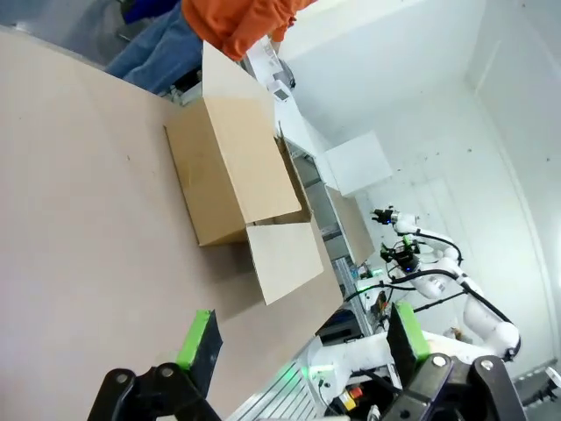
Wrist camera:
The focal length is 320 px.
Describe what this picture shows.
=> An open cardboard box sits on a light brown tabletop in front of a gripper with green-tipped fingers, with a person in an orange top and jeans at the top and white robot arms at the right.
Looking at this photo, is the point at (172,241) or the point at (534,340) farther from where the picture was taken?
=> point at (534,340)
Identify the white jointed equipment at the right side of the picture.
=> Robot arms
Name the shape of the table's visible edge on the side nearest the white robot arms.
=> Straight
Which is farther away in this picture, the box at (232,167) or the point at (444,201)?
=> point at (444,201)
